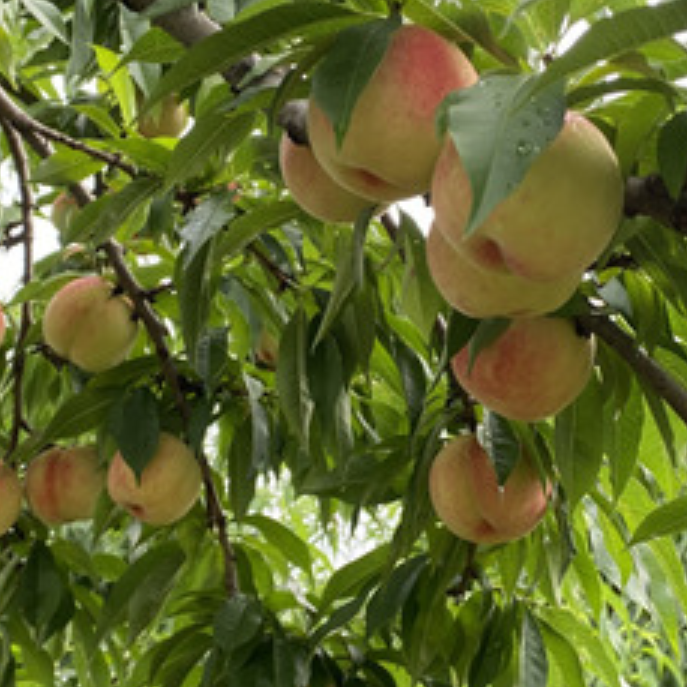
Input: Actual length of the cluster of peaches at x=478, y=259, please. Report lengths in centimetres.
Output: Approximately 20 centimeters.
Input: Set the gripper width for the cluster of peaches at x=478, y=259: how wide is it in centimetres?
Output: I'd say 13 centimeters.
Input: Check whether the width of the brown branch at x=181, y=406 is under 2 centimeters.
Output: Yes.
